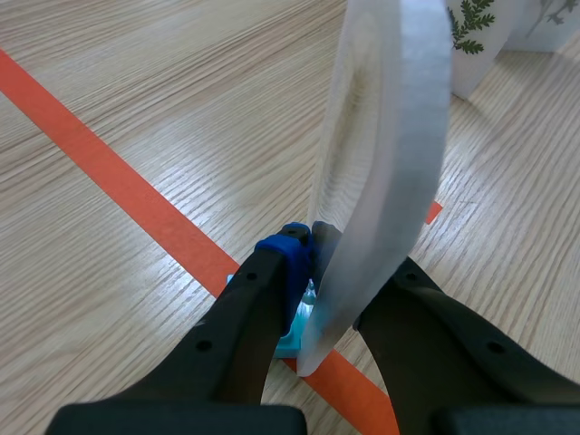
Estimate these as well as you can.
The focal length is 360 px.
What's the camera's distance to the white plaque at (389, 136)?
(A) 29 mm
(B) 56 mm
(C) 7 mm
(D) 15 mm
B
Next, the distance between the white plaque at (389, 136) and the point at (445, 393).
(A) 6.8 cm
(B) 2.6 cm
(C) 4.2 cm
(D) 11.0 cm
A
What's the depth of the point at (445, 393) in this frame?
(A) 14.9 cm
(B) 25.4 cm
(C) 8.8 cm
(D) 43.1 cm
C
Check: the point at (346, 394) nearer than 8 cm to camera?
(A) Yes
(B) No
B
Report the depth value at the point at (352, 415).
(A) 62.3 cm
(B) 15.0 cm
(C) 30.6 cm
B
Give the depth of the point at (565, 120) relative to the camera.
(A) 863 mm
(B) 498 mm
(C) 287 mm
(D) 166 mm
C
